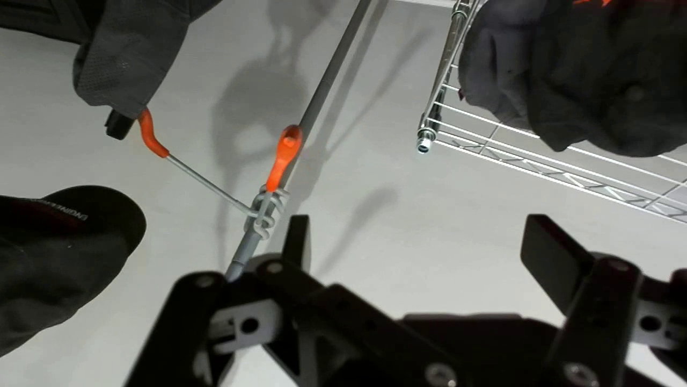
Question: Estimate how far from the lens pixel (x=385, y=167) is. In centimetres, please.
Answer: around 93.8 centimetres

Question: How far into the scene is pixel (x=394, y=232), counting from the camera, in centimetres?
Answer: around 84.1 centimetres

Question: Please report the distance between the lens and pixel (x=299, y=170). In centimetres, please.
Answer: around 94.0 centimetres

